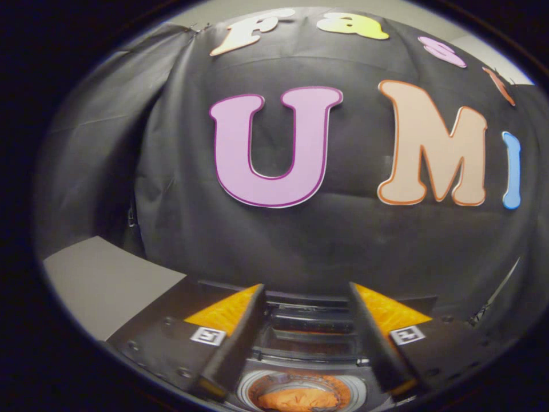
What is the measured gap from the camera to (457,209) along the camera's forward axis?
265 mm

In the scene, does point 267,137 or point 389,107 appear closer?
point 389,107

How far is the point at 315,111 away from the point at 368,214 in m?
0.249

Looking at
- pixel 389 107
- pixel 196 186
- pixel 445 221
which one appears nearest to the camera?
pixel 389 107

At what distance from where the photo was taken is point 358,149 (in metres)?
0.301

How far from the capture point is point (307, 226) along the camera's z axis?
37.9 cm

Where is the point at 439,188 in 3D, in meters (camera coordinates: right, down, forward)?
(0.318, -0.045, 0.261)

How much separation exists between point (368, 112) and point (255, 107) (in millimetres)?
230

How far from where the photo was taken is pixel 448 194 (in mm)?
261

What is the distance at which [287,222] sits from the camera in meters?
0.394

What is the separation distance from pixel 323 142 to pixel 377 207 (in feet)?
0.578

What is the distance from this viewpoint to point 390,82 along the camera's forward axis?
226 millimetres

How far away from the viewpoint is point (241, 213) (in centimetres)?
43.2

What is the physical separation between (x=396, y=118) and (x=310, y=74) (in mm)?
206

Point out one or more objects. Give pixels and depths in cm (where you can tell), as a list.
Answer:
- glossy dark plastic washing machine [307,329]
- square printed marker tag [208,336]: 6.3 cm

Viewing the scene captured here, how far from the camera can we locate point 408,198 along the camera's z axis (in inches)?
11.23

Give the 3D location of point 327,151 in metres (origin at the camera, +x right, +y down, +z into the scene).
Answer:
(0.094, -0.116, 0.320)

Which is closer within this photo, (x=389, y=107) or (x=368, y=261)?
(x=389, y=107)
